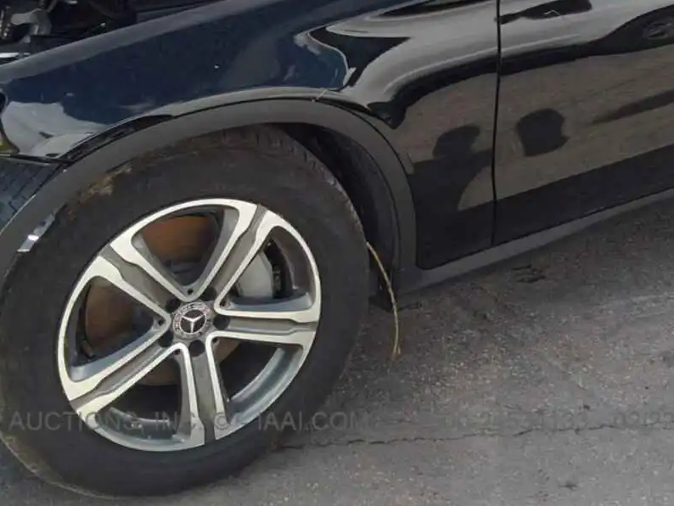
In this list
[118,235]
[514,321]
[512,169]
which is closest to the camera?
[118,235]

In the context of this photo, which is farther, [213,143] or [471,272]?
[471,272]

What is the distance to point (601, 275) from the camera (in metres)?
3.96

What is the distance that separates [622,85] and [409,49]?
0.69 metres

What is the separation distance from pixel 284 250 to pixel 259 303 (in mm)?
142

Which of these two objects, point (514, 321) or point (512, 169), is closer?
point (512, 169)

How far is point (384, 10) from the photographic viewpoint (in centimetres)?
274

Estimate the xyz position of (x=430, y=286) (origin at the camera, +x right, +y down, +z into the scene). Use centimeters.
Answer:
(24, 8, 316)

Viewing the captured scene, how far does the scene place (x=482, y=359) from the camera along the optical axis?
3.50 meters

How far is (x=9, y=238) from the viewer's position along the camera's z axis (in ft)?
8.07

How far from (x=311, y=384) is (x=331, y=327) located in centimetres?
15

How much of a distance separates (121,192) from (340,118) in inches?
20.0

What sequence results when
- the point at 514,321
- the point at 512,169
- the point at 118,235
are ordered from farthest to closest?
the point at 514,321
the point at 512,169
the point at 118,235

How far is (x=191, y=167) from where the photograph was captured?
261cm

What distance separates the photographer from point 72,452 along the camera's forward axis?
9.04 ft

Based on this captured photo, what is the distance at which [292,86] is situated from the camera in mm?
2622

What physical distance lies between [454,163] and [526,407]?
738mm

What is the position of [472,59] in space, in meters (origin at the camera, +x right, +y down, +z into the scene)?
(0.32, -0.46, 2.88)

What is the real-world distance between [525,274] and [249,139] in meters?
1.51

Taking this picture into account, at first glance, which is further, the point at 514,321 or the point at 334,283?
the point at 514,321

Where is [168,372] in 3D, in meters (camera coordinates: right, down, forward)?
(-0.39, 0.27, 2.93)

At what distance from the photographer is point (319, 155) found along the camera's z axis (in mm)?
2893

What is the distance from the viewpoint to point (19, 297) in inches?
100
